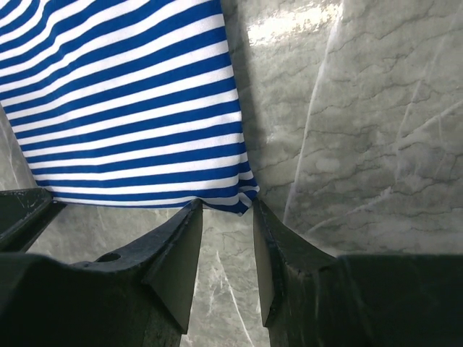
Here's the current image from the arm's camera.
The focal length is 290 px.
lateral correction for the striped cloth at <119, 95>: left
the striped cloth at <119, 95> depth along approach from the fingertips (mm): 45
